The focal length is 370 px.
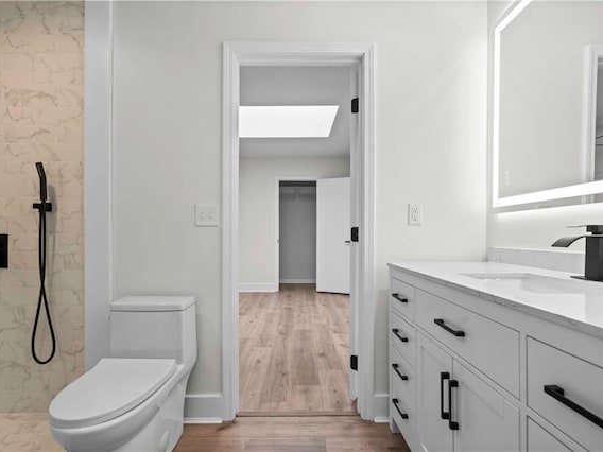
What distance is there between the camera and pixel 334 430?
1942mm

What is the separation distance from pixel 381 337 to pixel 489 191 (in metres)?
1.00

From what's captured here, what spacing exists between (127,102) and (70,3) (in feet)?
2.11

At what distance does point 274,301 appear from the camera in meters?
5.55

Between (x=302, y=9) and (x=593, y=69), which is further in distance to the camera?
(x=302, y=9)

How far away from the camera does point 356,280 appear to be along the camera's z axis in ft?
7.12

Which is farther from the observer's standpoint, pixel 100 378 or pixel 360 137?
pixel 360 137

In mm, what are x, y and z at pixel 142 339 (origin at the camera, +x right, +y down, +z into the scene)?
(-775, 552, 1823)

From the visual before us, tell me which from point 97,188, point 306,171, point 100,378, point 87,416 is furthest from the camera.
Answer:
point 306,171

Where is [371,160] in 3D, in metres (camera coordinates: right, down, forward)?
(0.38, -0.36, 2.06)

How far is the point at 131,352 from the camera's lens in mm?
1819

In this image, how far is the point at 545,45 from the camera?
5.41 feet

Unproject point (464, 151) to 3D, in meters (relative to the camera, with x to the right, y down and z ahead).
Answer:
(0.91, -0.42, 2.09)

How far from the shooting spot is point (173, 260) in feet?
6.70

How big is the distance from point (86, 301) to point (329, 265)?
4.47m

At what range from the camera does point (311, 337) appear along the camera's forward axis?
363 cm

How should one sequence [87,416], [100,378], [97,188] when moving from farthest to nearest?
[97,188] → [100,378] → [87,416]

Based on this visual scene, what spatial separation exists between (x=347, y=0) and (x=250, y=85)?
1.50 meters

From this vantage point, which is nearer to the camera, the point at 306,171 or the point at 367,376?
the point at 367,376

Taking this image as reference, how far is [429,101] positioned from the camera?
207cm

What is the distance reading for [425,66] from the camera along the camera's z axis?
2.07 m

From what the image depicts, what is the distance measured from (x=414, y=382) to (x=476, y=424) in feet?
1.59

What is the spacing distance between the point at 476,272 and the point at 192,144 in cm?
155
